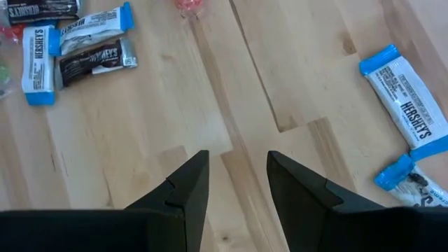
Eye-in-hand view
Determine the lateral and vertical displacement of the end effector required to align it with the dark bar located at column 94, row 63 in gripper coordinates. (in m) left by 0.136 m; up by 0.034 m
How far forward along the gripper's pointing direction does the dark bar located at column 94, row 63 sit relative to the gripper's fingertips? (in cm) 13.0 cm
